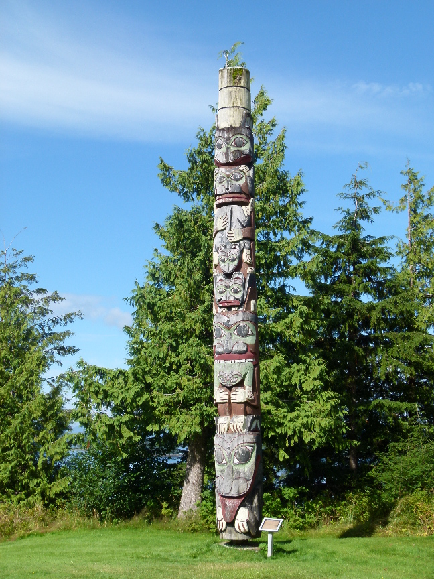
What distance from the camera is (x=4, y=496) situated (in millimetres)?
15531

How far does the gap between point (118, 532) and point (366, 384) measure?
8.39 meters

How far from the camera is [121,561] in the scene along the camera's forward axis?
9.58 m

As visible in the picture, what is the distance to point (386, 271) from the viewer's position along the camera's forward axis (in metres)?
17.5

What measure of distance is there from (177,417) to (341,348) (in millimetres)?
5587

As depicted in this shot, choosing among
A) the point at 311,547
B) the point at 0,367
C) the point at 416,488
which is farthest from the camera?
the point at 0,367

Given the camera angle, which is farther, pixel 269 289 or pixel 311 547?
pixel 269 289

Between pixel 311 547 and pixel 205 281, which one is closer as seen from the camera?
pixel 311 547

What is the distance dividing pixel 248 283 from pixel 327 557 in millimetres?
4851

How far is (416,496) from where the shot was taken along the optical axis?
1326 cm

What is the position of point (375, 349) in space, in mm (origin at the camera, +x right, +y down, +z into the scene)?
(4667, 1766, 17000)

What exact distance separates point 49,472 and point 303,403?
7.21 metres

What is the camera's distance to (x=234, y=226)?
10.9 m

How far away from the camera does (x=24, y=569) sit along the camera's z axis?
8.84 metres

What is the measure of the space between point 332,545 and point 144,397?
18.1 feet

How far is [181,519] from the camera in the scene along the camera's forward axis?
557 inches

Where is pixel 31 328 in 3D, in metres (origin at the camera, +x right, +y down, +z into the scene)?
(-5.68, 1.20, 17.69)

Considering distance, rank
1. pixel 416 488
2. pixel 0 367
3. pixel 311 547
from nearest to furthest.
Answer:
pixel 311 547, pixel 416 488, pixel 0 367

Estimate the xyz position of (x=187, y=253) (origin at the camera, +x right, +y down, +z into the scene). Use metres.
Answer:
(-0.79, -0.95, 15.30)

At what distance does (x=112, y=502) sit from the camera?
1520 cm

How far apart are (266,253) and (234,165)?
423 centimetres

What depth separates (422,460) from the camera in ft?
45.7
